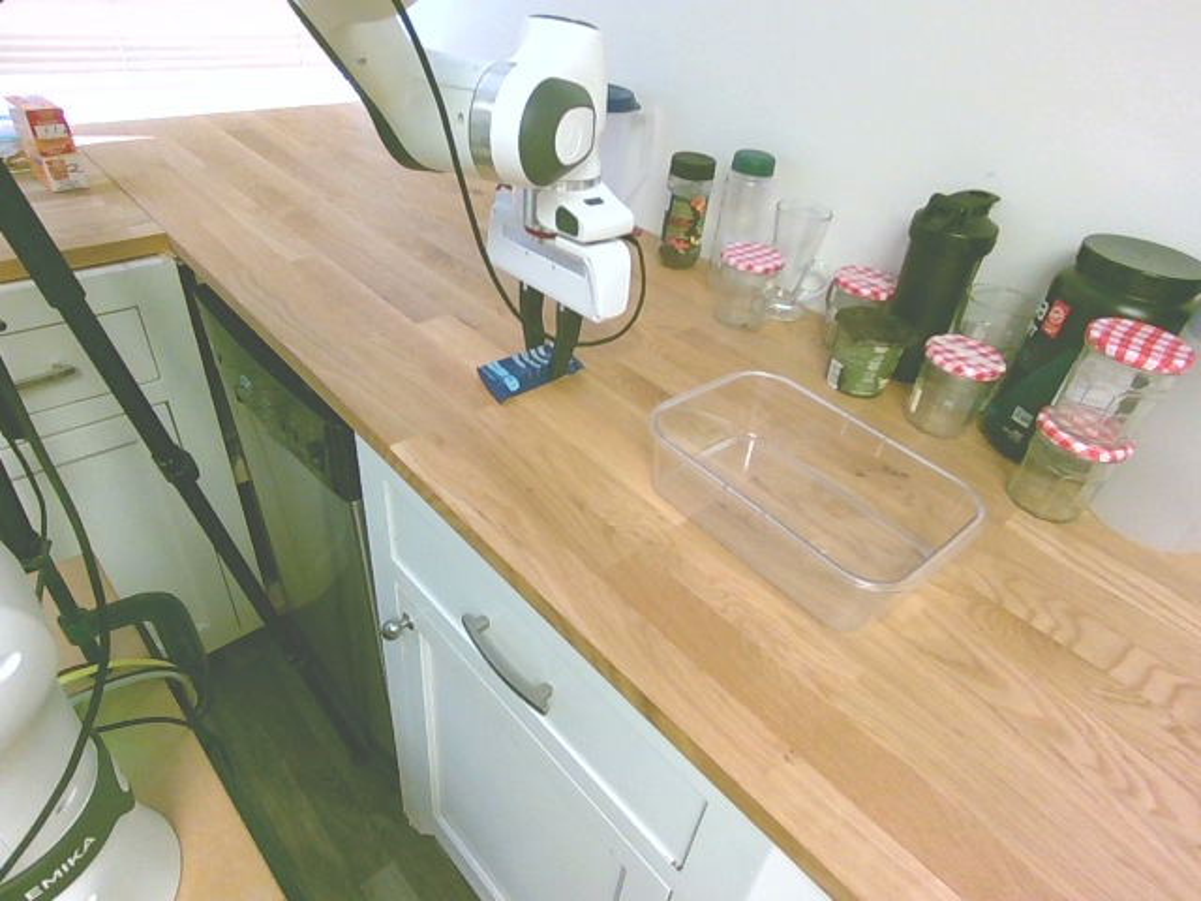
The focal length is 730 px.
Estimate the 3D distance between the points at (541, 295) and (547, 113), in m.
0.255
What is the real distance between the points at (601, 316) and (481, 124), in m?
0.208
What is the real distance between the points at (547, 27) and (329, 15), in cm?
21.5
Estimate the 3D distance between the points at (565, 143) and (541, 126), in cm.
3.2
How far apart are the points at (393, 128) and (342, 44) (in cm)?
10.1
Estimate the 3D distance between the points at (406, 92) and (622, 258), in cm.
23.4
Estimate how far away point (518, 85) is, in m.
0.572
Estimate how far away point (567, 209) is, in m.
0.679
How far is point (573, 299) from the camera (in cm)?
73.5
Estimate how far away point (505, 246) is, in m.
0.797
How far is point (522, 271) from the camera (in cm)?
78.7
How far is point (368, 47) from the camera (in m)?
0.530
